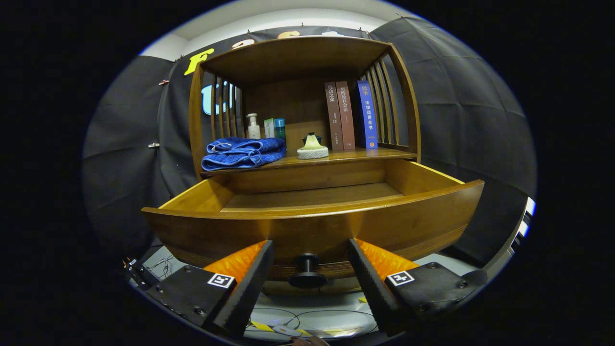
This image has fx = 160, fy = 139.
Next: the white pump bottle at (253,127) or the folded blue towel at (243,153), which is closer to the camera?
the folded blue towel
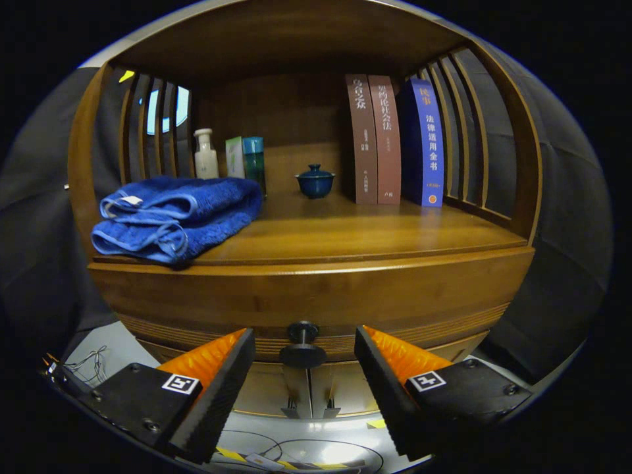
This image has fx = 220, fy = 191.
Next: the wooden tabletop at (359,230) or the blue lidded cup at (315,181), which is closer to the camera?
the wooden tabletop
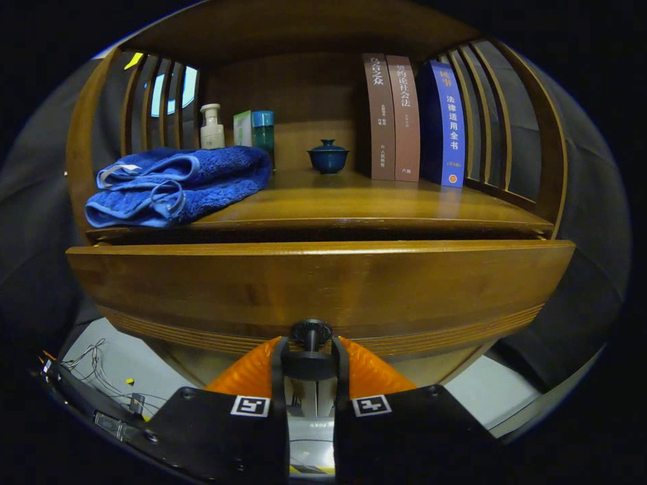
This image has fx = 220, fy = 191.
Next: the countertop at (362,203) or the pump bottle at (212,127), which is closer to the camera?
the countertop
